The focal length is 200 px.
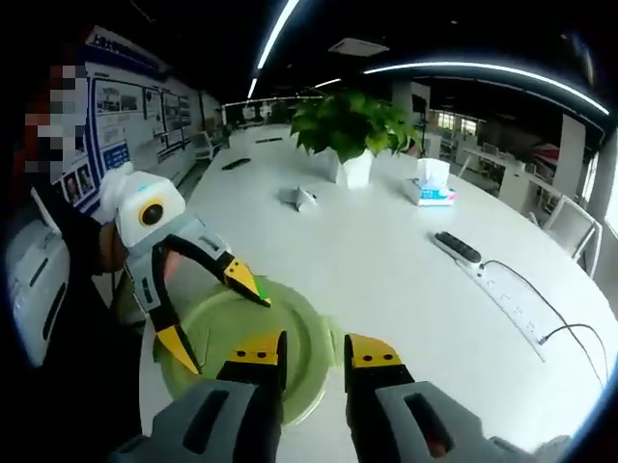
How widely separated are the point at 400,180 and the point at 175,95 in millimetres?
4208

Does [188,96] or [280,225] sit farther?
[188,96]

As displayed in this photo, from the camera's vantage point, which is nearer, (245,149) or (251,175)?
(251,175)

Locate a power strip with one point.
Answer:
(504, 302)

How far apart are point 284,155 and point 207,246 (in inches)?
38.81

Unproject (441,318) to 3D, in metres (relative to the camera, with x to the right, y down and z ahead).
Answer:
(0.177, 0.118, 0.242)

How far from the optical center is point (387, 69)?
11.452ft

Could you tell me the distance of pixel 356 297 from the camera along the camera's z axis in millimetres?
287

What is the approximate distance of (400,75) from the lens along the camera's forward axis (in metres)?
3.506

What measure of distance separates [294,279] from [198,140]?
3619mm

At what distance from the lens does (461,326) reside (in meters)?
0.226

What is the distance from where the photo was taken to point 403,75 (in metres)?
3.481

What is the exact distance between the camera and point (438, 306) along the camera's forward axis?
0.262 metres

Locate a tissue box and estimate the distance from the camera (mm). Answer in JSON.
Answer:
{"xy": [432, 184], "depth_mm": 516}

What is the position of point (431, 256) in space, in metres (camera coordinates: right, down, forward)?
(0.219, 0.036, 0.358)

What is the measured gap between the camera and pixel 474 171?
3.099 meters

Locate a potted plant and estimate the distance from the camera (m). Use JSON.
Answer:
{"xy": [351, 130], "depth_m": 0.478}

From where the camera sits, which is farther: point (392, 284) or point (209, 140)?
point (209, 140)

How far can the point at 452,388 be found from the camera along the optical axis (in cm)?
15.5

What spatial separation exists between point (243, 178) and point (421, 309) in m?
0.742
